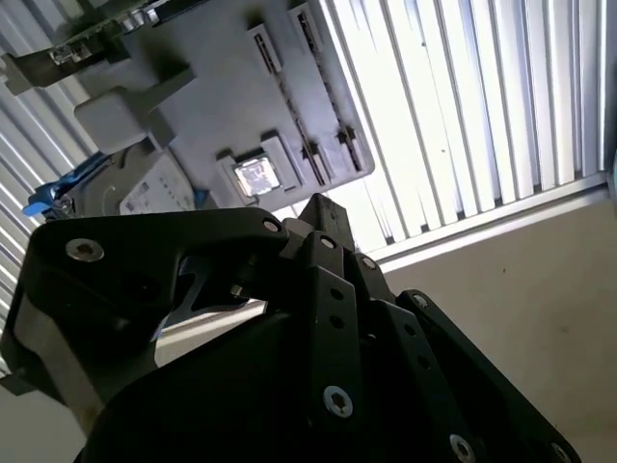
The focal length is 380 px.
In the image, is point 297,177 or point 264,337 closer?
point 264,337

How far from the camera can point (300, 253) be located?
115 mm

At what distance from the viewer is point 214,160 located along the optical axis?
359mm

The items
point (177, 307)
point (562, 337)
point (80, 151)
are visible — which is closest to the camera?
point (177, 307)

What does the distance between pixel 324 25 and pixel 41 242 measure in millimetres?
293

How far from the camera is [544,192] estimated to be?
0.39 metres

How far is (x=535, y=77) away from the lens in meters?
0.33

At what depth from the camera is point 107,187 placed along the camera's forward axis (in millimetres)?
255

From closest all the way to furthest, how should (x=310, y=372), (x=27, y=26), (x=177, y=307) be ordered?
1. (x=310, y=372)
2. (x=177, y=307)
3. (x=27, y=26)

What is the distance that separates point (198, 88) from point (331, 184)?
0.15 m

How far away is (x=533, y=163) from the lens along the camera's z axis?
0.38 metres

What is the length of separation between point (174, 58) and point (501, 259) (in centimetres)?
40.3

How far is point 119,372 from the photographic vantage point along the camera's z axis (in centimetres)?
6.7

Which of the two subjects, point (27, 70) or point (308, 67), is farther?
point (308, 67)

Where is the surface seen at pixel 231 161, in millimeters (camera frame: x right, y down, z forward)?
(-70, -64, 353)

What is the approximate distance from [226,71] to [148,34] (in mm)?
65

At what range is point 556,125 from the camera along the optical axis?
1.164 ft

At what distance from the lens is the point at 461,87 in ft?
1.10

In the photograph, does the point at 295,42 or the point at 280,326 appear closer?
the point at 280,326

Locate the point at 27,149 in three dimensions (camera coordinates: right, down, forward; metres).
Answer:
(-0.265, -0.077, 0.357)

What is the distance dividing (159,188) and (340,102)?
171mm

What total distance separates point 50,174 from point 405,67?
35.0cm

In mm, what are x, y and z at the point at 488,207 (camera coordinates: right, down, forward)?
(191, -24, 400)
